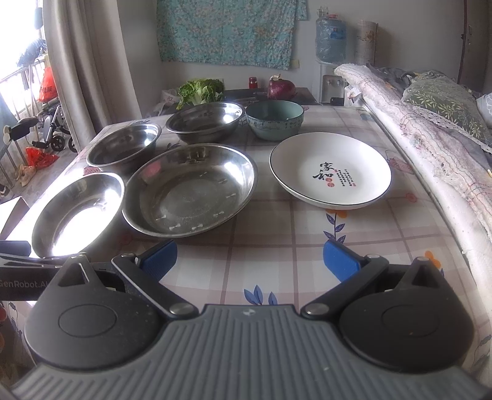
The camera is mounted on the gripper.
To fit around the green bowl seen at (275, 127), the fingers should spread 10.2 cm.
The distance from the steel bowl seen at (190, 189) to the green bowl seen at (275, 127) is 18.2 cm.
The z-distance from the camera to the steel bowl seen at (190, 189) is 34.4 cm.
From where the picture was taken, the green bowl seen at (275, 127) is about 39.4 cm away.
